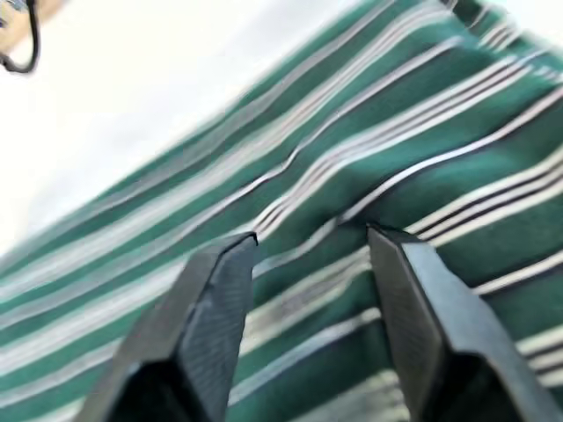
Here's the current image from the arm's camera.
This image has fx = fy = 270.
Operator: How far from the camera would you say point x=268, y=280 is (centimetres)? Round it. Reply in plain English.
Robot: The depth of point x=268, y=280 is 11 cm.
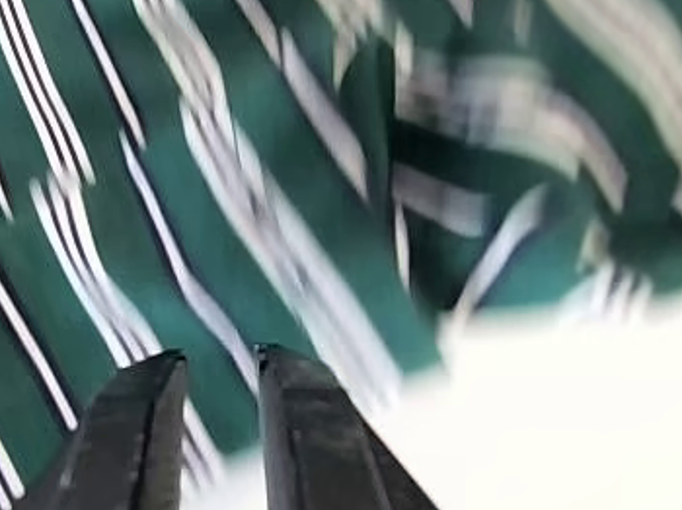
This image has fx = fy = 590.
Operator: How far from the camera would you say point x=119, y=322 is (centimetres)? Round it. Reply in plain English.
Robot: The depth of point x=119, y=322 is 14 cm.
